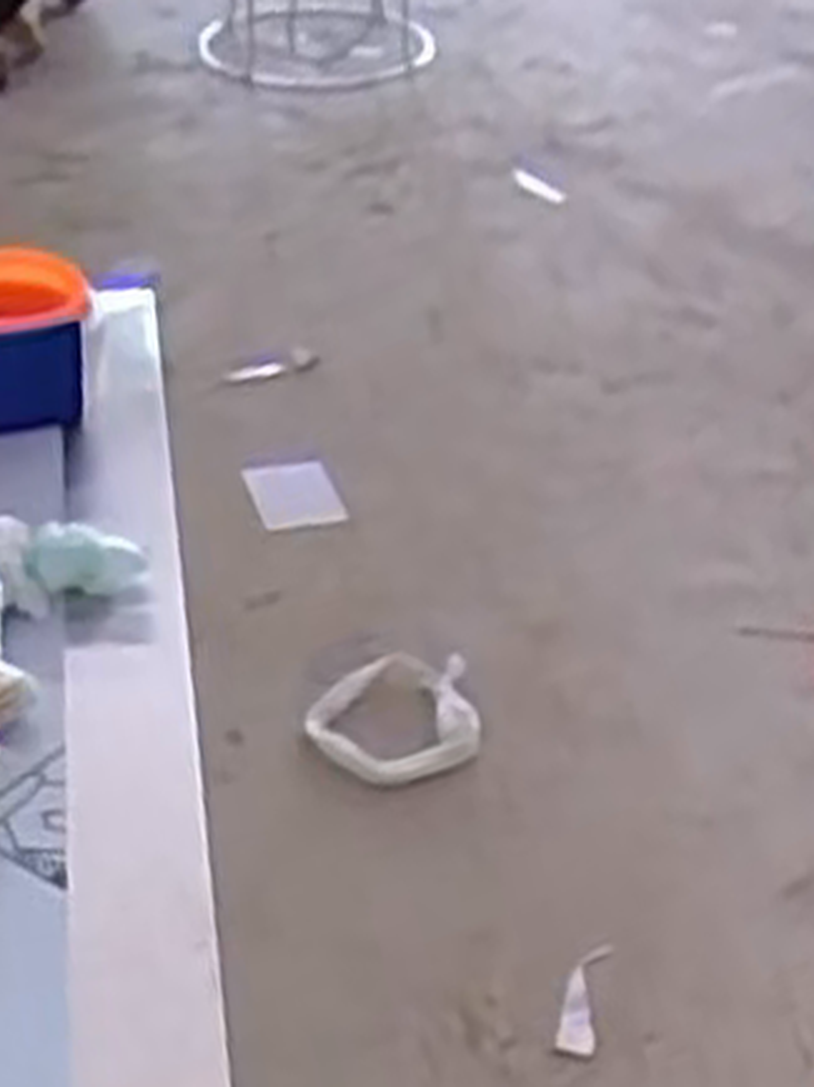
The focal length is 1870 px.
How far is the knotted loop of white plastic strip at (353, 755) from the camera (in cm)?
151.6
